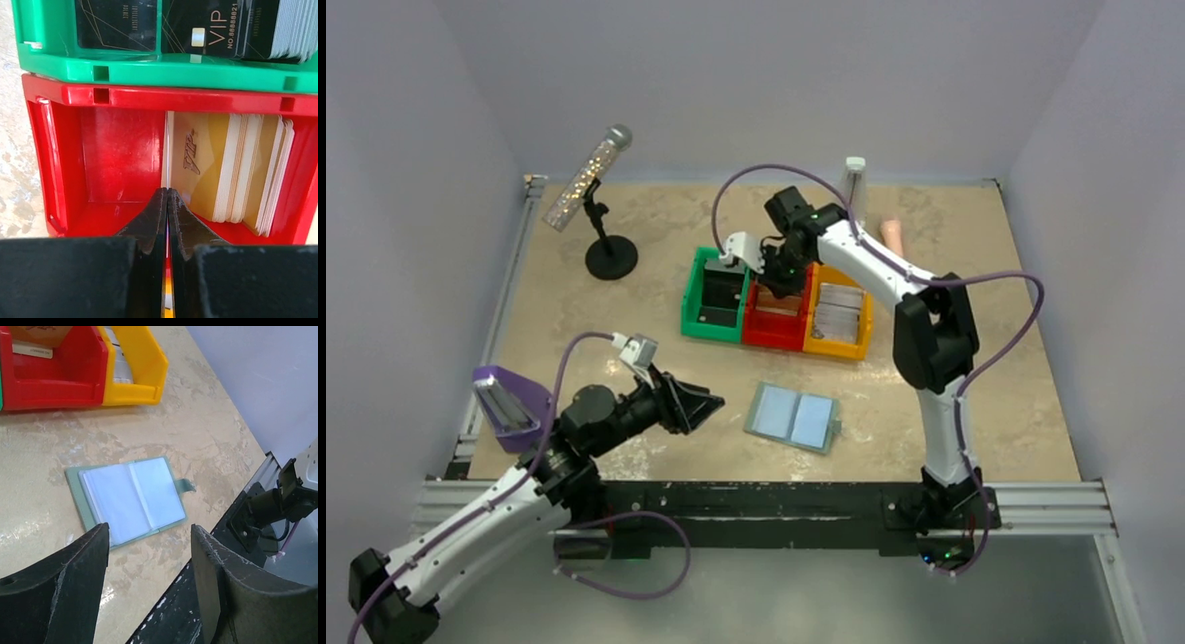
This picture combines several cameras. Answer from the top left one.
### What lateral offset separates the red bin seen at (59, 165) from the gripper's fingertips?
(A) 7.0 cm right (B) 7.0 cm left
B

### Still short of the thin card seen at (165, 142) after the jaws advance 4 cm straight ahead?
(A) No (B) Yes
B

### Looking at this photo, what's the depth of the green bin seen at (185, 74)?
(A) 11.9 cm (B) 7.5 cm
A

